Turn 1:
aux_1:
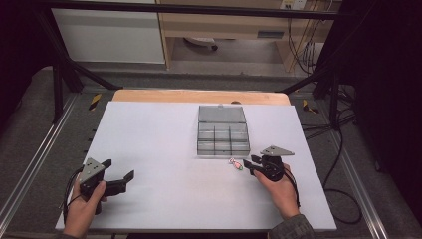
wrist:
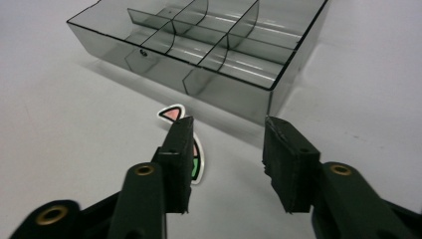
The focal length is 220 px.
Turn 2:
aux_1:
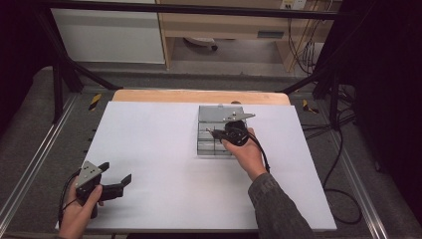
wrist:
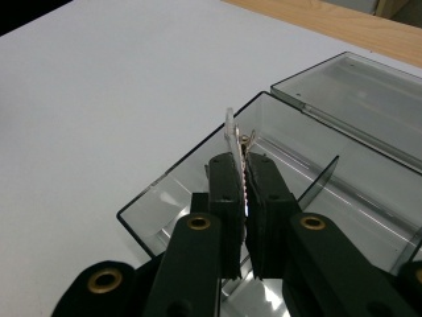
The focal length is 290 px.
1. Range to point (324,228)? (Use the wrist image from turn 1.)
around 6.3 cm
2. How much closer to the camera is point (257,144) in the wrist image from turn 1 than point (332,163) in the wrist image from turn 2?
3.3 cm
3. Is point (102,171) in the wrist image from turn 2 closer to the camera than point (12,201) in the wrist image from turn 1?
no
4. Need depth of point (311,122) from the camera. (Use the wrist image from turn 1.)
around 14.7 cm
